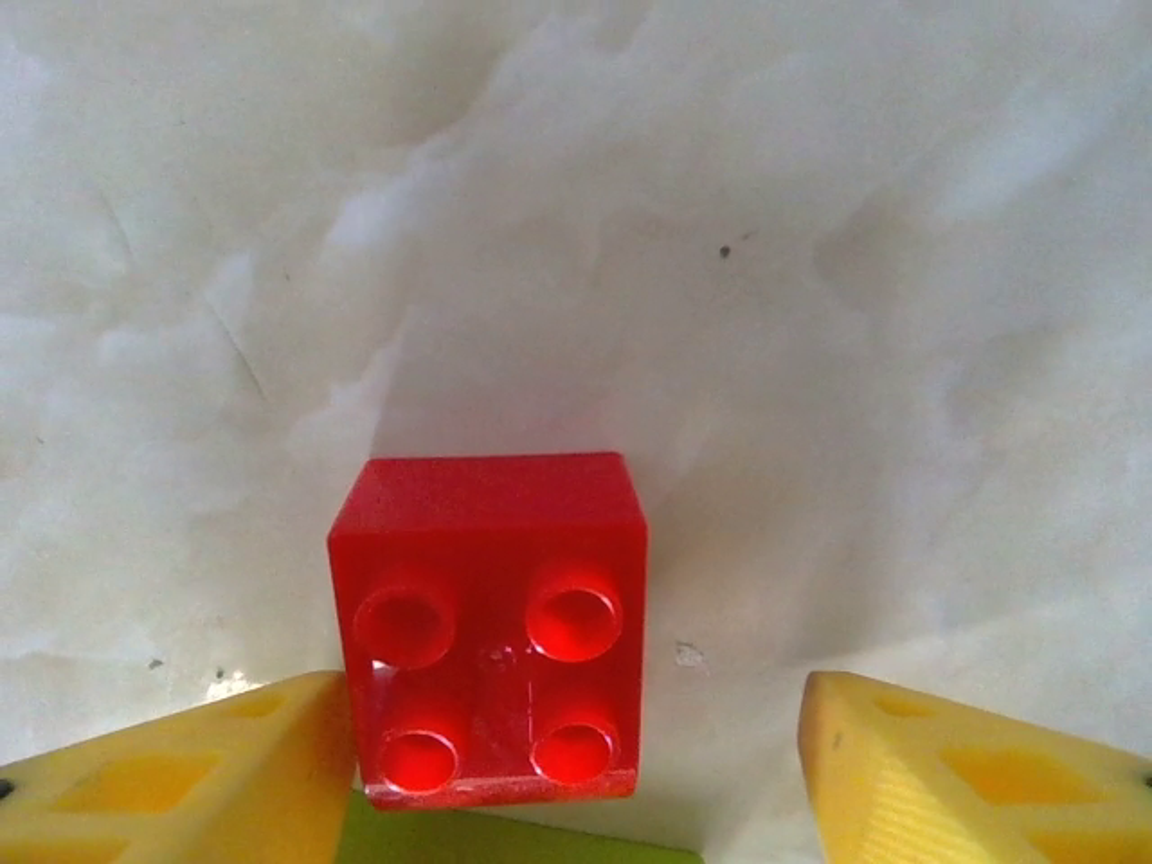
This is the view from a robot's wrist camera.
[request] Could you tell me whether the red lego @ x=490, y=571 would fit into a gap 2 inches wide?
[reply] yes
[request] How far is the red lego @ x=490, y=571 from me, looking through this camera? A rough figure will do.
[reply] 3 inches
